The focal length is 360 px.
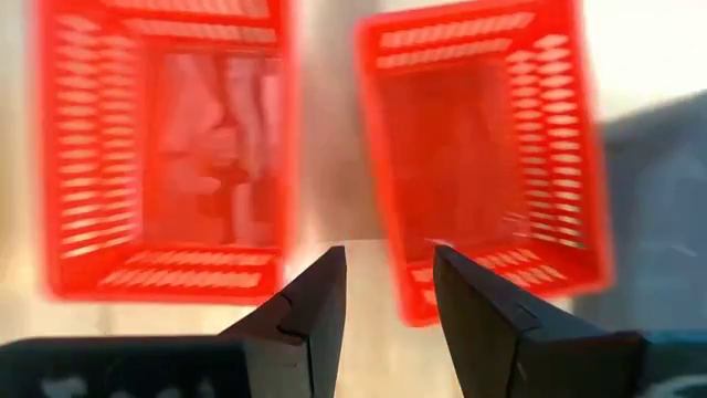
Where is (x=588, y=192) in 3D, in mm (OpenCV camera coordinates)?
(123, -4, 191)

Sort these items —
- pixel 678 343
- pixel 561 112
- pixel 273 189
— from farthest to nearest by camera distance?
pixel 273 189 > pixel 561 112 > pixel 678 343

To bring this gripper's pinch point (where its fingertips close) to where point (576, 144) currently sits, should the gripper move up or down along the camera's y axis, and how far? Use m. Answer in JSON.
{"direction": "up", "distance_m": 0.049}

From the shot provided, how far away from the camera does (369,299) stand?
0.242m

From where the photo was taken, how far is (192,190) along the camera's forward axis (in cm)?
22.5

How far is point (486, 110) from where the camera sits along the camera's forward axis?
23.6 centimetres

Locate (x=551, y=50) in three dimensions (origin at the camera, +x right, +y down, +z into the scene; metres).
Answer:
(0.106, -0.083, 0.196)

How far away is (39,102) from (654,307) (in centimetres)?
39.8

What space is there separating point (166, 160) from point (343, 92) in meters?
0.119

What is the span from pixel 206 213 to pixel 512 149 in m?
0.204

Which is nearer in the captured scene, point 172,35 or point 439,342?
point 172,35

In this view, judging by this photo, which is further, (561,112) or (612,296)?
(612,296)

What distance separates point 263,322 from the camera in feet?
0.201

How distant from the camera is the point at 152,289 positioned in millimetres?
191

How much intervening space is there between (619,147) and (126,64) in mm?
322

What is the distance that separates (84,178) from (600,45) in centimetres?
33.0

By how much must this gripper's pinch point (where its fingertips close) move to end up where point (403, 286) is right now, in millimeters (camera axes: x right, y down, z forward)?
(12, 26, 73)

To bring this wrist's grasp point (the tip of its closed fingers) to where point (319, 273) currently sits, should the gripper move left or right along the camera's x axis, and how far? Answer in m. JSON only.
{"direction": "left", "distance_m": 0.020}

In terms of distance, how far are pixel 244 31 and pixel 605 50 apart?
0.237 m

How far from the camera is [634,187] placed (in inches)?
9.78

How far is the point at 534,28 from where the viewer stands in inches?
7.72

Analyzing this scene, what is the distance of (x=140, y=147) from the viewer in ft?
0.723

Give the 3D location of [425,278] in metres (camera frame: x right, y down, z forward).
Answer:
(0.041, 0.048, 0.222)

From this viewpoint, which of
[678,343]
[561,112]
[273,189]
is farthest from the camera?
[273,189]

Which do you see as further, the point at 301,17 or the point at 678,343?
the point at 301,17

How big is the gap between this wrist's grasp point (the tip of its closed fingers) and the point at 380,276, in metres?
0.136

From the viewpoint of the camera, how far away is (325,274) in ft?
0.271
